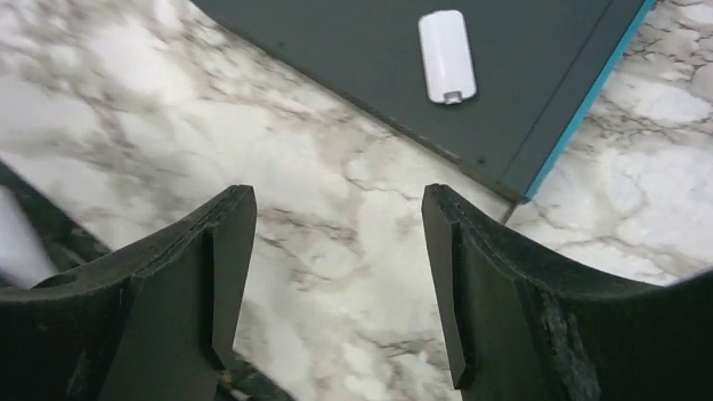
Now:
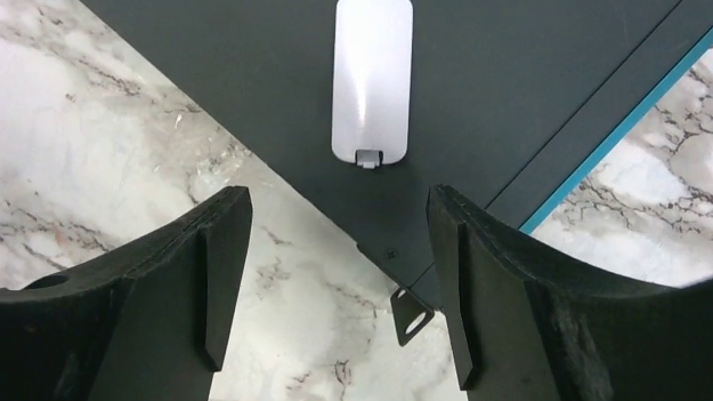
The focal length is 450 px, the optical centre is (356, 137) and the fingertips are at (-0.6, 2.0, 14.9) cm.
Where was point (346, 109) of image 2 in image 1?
[433, 73]
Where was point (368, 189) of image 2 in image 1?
[458, 120]
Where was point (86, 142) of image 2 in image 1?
[280, 154]
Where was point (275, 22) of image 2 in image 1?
[386, 40]
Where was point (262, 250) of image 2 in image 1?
[398, 206]
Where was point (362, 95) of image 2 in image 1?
[441, 63]
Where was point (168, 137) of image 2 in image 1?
[328, 141]
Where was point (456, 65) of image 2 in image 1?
[496, 39]
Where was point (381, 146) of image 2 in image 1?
[459, 88]
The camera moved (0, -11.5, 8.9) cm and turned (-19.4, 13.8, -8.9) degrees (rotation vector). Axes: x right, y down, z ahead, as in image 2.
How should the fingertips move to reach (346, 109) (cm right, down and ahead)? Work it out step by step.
In image 1: (433, 73)
Lens distortion: small
With the camera's turn undone = (433, 73) rotated by (19.4, -13.8, 8.9) degrees = (348, -89)
Shift in y = -89 - 109 = -198 px
Pixels from centre = -89 - 137 = -226 px
Depth = (focal length * move down - pixels from centre * move ahead) / shift = (450 * (-11.5) - (-226) * 8.9) / (-198) = (-5175 - (-2011.4)) / (-198) = -3163.6 / (-198) = 16.0 cm
Right of the camera = (x - centre x) * depth / focal length = (346 - 356) * 16.0 / 450 = -0.4 cm
Down from the camera = (y - centre y) * depth / focal length = (109 - 137) * 16.0 / 450 = -1.0 cm
Offset = (right, down, depth) - fingertips = (-0.4, -1.0, 16.0) - (-0.6, 2.0, 14.9) = (0.2, -3.0, 1.1) cm
Between the fingers? no
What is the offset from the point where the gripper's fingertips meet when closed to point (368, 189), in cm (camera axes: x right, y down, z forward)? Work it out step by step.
In image 1: (458, 120)
Lens distortion: small
With the camera's turn undone = (458, 120) rotated by (19.4, -13.8, 8.9) degrees = (364, -30)
Shift in y = -30 - 189 = -219 px
Pixels from centre = -30 - 137 = -167 px
Depth = (focal length * move down - pixels from centre * move ahead) / shift = (450 * (-11.5) - (-167) * 8.9) / (-219) = (-5175 - (-1486.3)) / (-219) = -3688.7 / (-219) = 16.8 cm
Right of the camera = (x - centre x) * depth / focal length = (368 - 356) * 16.8 / 450 = 0.4 cm
Down from the camera = (y - centre y) * depth / focal length = (189 - 137) * 16.8 / 450 = 1.9 cm
Offset = (right, down, depth) - fingertips = (0.4, 1.9, 16.8) - (-0.6, 2.0, 14.9) = (1.0, -0.1, 1.9) cm
Between the fingers? maybe
